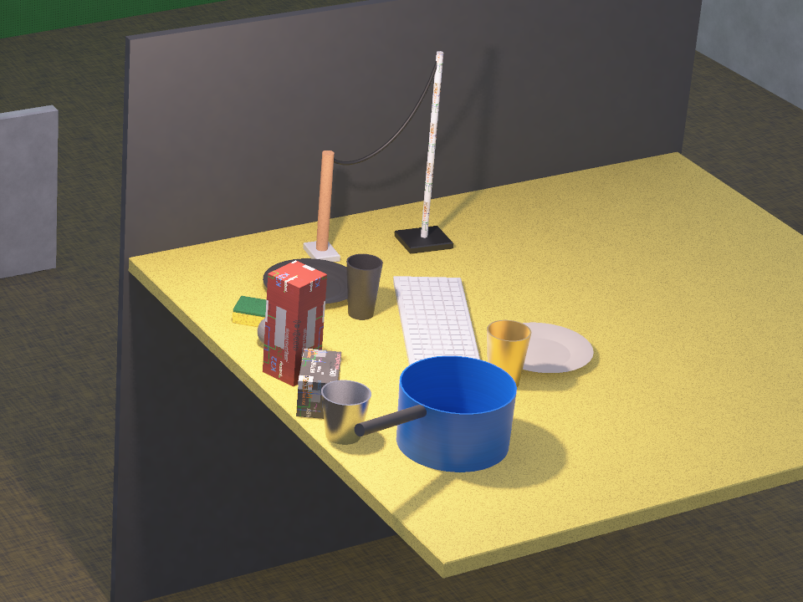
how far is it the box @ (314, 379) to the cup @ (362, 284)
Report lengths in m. 0.36m.
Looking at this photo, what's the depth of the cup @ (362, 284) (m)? 4.85m.
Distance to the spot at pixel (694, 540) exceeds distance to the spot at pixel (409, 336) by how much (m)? 0.99m.
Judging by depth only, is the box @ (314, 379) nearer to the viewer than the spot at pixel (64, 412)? Yes.
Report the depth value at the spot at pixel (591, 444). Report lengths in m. 4.55m.
